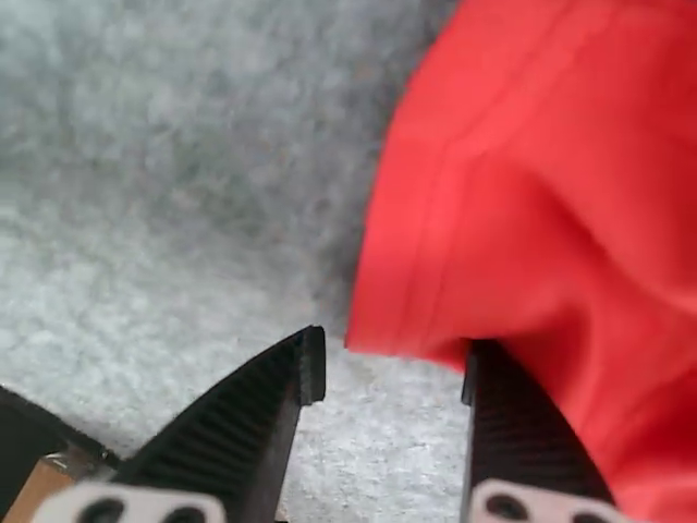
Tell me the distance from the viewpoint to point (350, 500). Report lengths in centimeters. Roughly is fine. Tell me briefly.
In camera coordinates, point (350, 500) has a depth of 21 cm.
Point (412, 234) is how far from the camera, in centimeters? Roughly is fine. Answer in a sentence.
From the viewpoint of this photo, point (412, 234) is 10 cm away.
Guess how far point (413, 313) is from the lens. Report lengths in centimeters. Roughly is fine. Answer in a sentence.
From the viewpoint of this photo, point (413, 313) is 11 cm away.
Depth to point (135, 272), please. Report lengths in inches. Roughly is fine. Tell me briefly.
Along the camera's viewing axis, point (135, 272) is 5 in out.
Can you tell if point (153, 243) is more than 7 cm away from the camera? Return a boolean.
True
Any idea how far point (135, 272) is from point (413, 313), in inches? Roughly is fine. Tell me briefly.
As the crow flies, point (135, 272) to point (413, 313) is 3 in.
